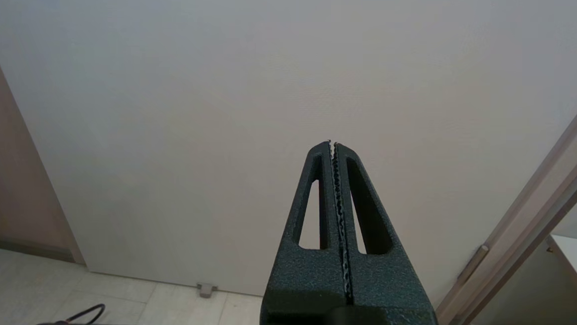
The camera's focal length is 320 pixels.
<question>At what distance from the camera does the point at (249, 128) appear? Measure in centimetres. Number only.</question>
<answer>54.1</answer>
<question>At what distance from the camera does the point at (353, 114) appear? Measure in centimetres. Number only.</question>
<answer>50.1</answer>
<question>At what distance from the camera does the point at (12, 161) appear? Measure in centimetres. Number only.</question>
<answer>73.6</answer>
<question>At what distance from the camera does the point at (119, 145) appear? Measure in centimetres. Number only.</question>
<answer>61.8</answer>
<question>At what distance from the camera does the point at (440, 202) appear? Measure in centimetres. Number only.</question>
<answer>59.3</answer>
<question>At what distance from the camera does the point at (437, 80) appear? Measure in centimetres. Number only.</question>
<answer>45.6</answer>
